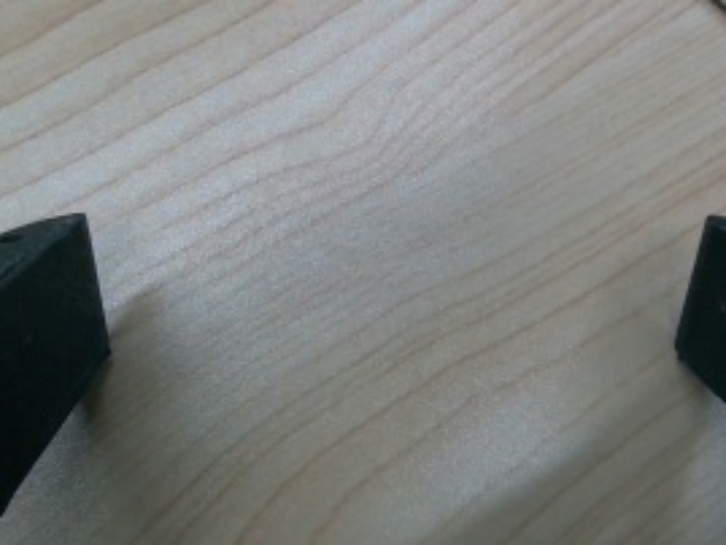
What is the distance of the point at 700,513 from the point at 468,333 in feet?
0.144

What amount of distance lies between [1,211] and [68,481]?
49mm

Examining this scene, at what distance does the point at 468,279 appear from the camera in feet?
0.334

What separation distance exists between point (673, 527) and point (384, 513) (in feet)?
0.144

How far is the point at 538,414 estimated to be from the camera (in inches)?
3.72

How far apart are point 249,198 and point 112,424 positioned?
0.145 ft

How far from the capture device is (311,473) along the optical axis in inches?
3.55

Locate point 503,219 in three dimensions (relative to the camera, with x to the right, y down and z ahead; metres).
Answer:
(0.025, -0.010, 0.106)

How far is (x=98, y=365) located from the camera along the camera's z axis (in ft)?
0.290

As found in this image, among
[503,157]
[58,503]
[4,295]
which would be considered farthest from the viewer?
[503,157]

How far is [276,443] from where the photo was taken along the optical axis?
9.2 cm

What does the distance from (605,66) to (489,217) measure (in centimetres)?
4.4

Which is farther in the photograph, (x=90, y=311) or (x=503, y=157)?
(x=503, y=157)

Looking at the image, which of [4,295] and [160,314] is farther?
[160,314]

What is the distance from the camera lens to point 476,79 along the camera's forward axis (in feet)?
0.381

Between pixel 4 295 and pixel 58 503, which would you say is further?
pixel 58 503

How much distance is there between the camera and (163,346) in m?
0.096

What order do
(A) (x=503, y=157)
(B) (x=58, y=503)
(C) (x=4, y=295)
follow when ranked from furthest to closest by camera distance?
1. (A) (x=503, y=157)
2. (B) (x=58, y=503)
3. (C) (x=4, y=295)

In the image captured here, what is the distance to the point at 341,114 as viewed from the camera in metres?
0.112

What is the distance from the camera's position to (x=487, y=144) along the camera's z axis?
0.365ft

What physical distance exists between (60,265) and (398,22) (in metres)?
0.083

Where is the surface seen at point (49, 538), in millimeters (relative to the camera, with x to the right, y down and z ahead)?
(-46, 39, 86)

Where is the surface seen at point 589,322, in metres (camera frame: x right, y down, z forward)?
(0.039, 0.008, 0.100)
